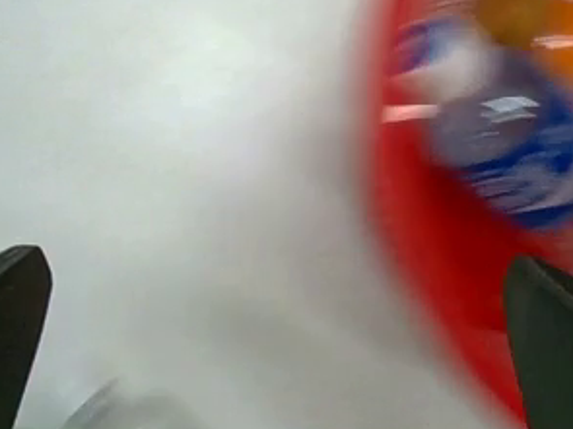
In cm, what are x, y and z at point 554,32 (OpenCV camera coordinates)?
(13.0, -8.9, 36.1)

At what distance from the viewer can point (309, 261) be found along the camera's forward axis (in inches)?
17.13

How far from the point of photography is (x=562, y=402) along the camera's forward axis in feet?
0.381

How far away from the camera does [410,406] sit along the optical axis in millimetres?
437

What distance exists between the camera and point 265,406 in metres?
0.429

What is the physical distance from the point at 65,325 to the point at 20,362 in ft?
0.955

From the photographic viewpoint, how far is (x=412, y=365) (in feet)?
1.436

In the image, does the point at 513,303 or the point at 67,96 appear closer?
the point at 513,303

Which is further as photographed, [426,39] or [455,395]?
[455,395]

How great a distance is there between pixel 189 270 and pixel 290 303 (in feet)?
0.196

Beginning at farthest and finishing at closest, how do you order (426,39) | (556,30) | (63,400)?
(63,400)
(556,30)
(426,39)

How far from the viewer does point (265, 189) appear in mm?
435

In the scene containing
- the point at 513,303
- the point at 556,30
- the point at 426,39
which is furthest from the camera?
the point at 556,30

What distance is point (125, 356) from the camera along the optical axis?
424 mm

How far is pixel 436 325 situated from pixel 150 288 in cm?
23.6

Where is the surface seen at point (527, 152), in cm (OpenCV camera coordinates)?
(10.5, -2.7, 32.8)

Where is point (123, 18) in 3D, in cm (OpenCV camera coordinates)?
(-9.3, -11.2, 43.2)

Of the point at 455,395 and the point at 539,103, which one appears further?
the point at 455,395

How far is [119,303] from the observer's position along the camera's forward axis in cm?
42.5

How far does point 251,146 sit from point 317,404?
151mm

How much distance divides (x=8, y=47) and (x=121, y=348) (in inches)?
7.07

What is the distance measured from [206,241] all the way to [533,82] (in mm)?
198

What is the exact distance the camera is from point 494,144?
329 mm
